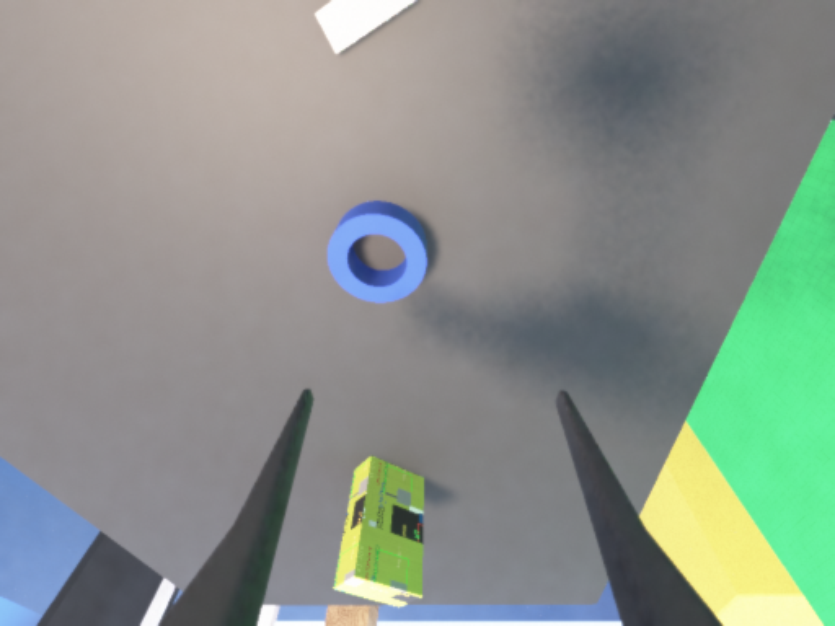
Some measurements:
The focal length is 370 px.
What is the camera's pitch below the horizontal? ~54°
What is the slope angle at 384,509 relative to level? ~90°
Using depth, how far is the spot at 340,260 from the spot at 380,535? ~22.4 cm
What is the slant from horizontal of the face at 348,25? ~0°
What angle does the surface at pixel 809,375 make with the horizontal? ~90°
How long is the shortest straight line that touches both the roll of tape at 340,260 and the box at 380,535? ~18.3 cm
